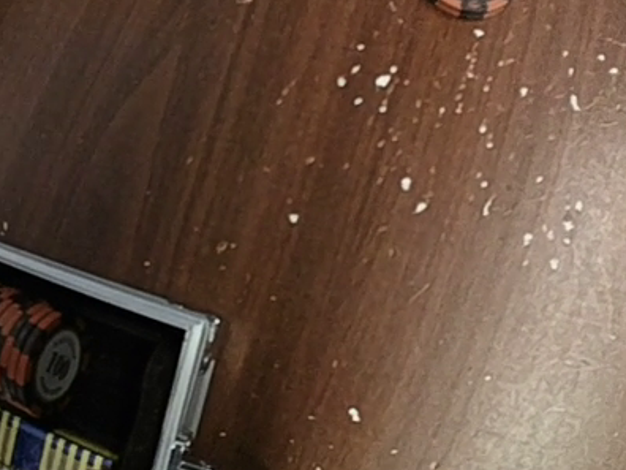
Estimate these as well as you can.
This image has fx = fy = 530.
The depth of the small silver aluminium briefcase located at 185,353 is 15.4 cm.
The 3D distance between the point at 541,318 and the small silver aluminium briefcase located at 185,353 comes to 12.1 cm.
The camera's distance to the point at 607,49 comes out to 18.6 cm.
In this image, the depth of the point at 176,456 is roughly 15.1 cm.
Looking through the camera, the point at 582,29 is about 18.8 cm away.
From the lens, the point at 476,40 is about 19.2 cm away.
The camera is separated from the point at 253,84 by 19.8 cm.
